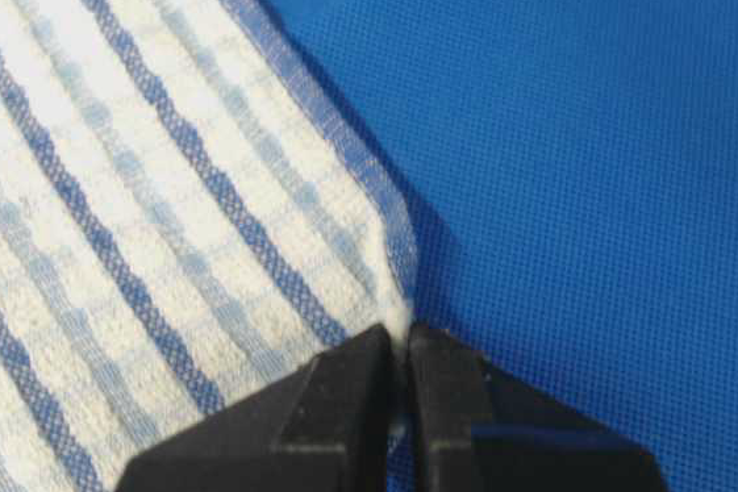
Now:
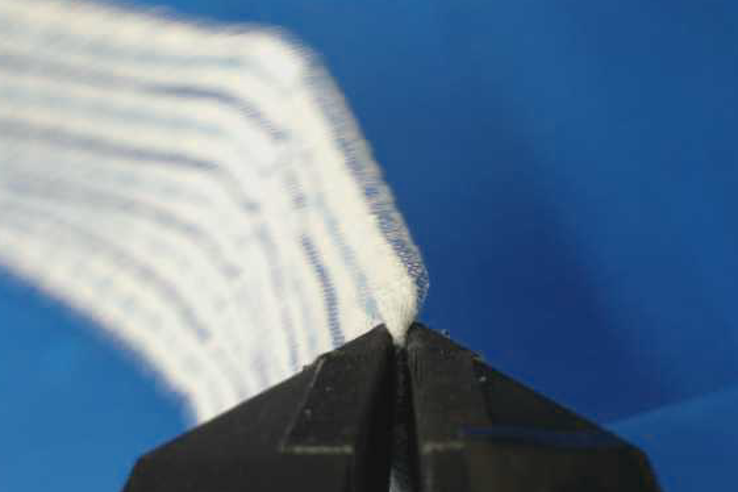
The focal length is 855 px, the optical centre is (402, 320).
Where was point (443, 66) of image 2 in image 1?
out of view
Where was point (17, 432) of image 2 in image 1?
out of view
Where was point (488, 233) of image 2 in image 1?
out of view
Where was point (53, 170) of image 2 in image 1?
out of view
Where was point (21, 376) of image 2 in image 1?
out of view
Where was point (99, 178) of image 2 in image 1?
out of view
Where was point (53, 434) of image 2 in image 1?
out of view
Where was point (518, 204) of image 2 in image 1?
out of view
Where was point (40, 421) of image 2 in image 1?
out of view
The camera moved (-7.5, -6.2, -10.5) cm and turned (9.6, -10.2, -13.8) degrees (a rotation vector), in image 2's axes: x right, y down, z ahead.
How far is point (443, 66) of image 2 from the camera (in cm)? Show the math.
Match in image 1: out of view, so can't triangulate
Depth by eye ≈ 38.8 cm
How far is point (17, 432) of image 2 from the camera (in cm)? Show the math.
Match in image 1: out of view, so can't triangulate
Depth by eye ≈ 31.9 cm
